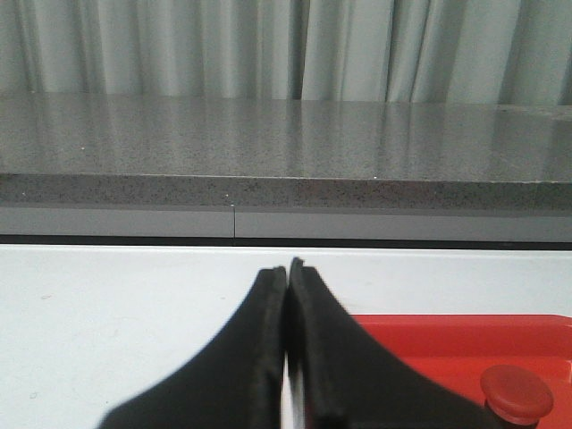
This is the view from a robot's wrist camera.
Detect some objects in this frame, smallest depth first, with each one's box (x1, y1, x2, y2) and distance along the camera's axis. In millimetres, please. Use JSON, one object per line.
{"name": "red plastic tray", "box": [354, 315, 572, 429], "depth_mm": 386}
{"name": "gray curtain", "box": [0, 0, 572, 105], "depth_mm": 1135}

